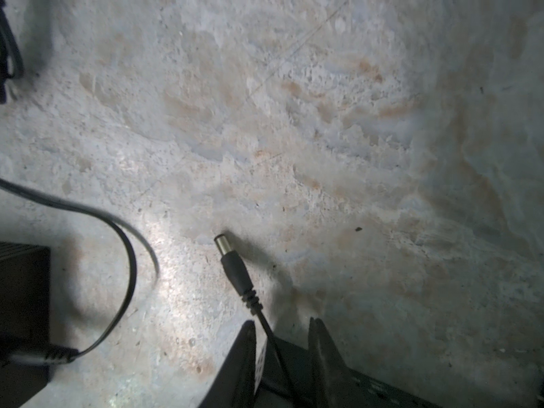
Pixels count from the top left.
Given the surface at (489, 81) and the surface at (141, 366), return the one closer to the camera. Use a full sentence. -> Depth-wise, of the surface at (489, 81) and the surface at (141, 366), the nearer is the surface at (489, 81).
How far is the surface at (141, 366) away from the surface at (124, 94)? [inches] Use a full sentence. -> Measured point to point, the surface at (141, 366) and the surface at (124, 94) are 4.8 inches apart.
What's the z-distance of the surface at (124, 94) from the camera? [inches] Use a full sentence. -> Relative to the camera, the surface at (124, 94) sits at a depth of 4.1 inches.
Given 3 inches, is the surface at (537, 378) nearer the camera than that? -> no
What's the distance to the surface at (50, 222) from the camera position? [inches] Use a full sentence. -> The range from the camera to the surface at (50, 222) is 4.4 inches.
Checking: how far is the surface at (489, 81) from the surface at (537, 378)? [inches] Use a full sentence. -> Taking depth into account, the surface at (489, 81) and the surface at (537, 378) are 5.2 inches apart.
